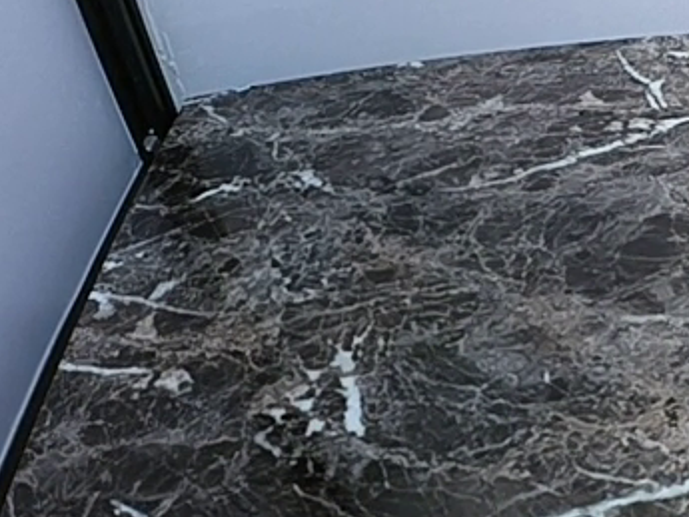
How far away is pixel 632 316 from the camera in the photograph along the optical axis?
0.772 feet

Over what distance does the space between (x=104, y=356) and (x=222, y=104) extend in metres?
0.206

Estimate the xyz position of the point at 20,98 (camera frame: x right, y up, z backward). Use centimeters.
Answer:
(-17.7, 8.5, -33.9)

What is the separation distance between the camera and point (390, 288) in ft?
0.904

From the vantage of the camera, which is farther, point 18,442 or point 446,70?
point 446,70

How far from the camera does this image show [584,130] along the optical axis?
1.073 ft

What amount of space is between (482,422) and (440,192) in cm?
12.7

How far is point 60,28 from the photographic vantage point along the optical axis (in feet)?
1.261

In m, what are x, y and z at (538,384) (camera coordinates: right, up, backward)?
(0.066, -0.043, -0.225)

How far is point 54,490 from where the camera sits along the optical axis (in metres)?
0.231

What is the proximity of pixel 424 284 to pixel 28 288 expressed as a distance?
0.644 ft

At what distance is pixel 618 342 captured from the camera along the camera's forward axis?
9.01 inches

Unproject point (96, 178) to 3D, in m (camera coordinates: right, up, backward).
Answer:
(-0.153, 0.048, -0.404)

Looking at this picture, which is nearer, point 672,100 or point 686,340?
point 686,340

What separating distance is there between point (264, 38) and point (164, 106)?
0.280 feet

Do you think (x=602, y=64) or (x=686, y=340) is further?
(x=602, y=64)

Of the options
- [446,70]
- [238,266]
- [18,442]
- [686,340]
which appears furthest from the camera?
[446,70]

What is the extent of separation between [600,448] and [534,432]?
22mm

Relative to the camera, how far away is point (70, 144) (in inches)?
15.02

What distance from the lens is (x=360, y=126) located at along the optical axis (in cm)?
37.3

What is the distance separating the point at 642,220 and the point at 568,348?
0.077 meters

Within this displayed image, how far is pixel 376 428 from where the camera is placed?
0.227m

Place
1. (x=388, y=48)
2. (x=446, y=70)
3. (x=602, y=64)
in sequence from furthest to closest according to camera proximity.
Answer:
(x=388, y=48), (x=446, y=70), (x=602, y=64)
